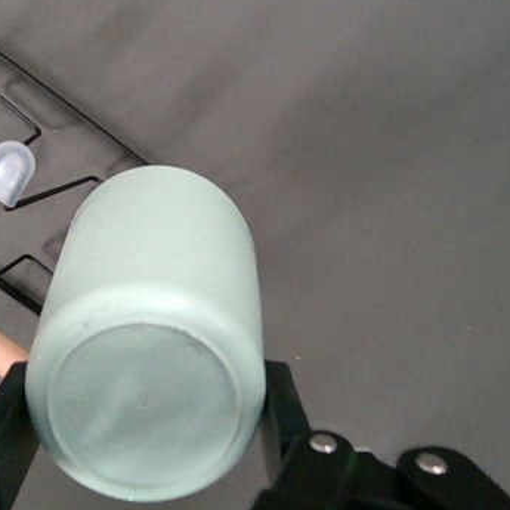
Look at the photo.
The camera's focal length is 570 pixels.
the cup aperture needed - 0.055 m
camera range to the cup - 0.125 m
